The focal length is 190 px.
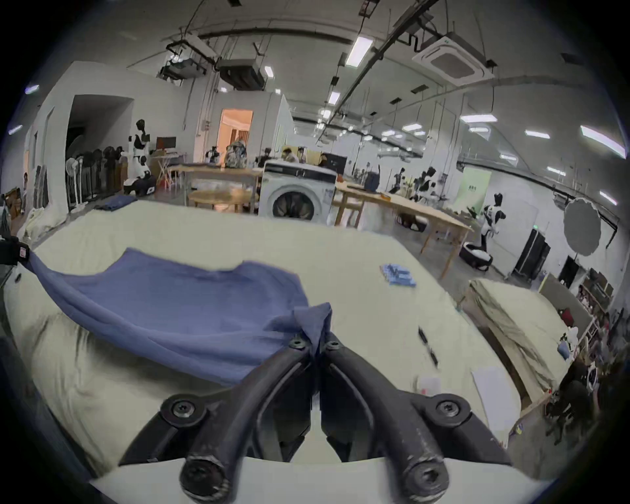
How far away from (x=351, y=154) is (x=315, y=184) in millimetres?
6449

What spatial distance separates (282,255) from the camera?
2.202ft

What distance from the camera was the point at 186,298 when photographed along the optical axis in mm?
382

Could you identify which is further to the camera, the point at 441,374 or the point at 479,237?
the point at 479,237

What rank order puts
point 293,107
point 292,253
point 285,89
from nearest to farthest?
point 292,253 < point 285,89 < point 293,107

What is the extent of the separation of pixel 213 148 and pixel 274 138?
3079 millimetres

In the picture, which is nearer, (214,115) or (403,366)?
(403,366)

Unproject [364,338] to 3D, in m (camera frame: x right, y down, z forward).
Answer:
(0.118, 0.205, 0.407)

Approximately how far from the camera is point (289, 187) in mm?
1417

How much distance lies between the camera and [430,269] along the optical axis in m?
2.332

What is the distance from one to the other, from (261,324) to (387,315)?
343 millimetres

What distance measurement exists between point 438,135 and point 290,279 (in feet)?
23.179

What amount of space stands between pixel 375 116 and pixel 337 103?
1.641 m

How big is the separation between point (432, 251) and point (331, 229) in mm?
2899

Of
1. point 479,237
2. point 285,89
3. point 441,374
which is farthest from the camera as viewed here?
point 285,89

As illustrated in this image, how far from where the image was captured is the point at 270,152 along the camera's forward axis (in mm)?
2609

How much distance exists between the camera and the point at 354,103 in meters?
5.724

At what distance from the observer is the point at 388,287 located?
0.621m

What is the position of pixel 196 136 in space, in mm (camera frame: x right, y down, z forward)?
(-3665, -3579, 4275)

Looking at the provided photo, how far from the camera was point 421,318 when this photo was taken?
49.8 cm

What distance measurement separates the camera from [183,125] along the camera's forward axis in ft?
13.051

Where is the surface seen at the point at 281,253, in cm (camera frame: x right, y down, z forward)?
(-12.4, 0.6, 67.4)

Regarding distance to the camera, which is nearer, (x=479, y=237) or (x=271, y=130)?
(x=479, y=237)
